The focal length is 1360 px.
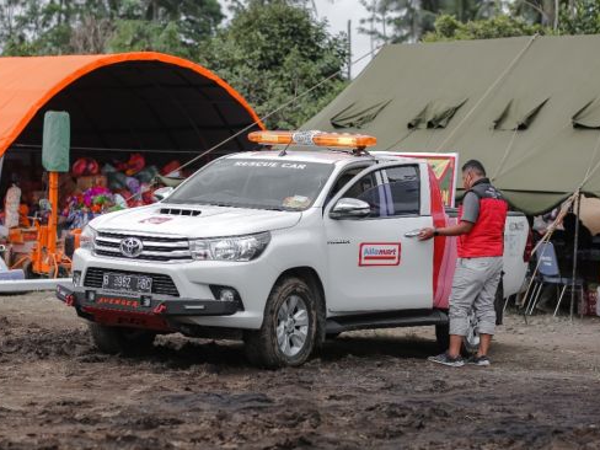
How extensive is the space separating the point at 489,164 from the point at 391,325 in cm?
707

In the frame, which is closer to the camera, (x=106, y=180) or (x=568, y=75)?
(x=568, y=75)

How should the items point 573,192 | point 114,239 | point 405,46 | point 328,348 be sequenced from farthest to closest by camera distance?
point 405,46
point 573,192
point 328,348
point 114,239

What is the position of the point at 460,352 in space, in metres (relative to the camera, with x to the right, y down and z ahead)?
(1.53, 1.21, 12.95)

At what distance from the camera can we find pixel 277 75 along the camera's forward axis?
116ft

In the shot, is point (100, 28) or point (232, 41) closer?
point (232, 41)

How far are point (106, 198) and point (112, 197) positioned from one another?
10.9 inches

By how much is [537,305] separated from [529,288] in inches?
14.4

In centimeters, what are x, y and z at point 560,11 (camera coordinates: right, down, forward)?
(723, -593, 3789)

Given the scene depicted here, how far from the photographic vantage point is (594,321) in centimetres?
1803

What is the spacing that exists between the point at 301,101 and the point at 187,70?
1263 cm

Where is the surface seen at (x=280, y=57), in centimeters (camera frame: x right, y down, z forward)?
(-50, -444, 3600)

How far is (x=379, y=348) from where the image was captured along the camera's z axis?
1377cm

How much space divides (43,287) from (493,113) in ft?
22.6

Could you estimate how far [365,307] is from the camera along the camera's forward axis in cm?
1184

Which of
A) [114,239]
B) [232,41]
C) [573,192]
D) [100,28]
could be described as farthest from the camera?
[100,28]

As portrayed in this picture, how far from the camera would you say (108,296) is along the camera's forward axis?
1073 centimetres

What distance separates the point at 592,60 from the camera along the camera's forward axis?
19686mm

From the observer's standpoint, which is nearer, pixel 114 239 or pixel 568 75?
pixel 114 239

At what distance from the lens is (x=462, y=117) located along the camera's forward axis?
65.8 ft

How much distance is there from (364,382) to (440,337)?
2883 mm

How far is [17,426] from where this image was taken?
26.3 feet

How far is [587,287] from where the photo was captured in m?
18.8
